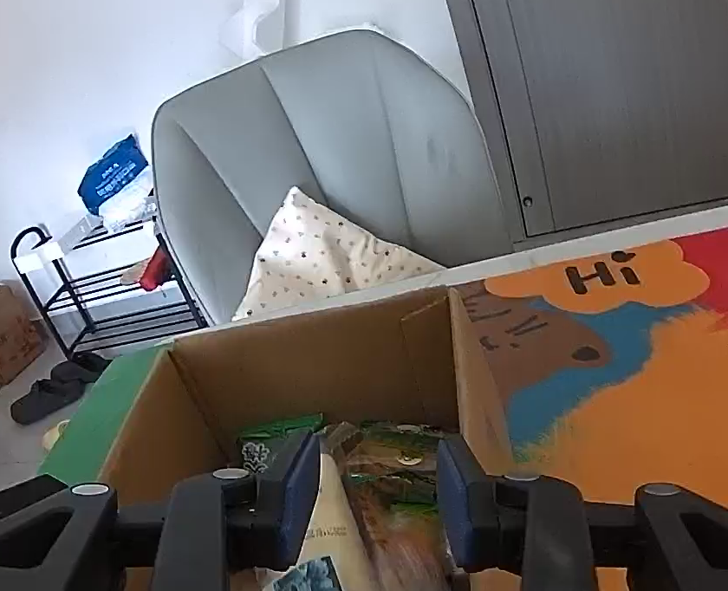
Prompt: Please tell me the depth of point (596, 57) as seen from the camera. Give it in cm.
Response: Roughly 170.1 centimetres.

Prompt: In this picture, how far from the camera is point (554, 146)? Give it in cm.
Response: Point (554, 146) sits about 185.6 centimetres away.

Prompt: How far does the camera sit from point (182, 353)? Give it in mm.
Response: Its depth is about 329 millimetres.

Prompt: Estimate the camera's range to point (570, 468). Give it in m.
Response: It's 0.311 metres away.

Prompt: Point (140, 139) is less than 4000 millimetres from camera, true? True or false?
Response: true

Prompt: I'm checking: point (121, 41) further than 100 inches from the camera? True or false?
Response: false

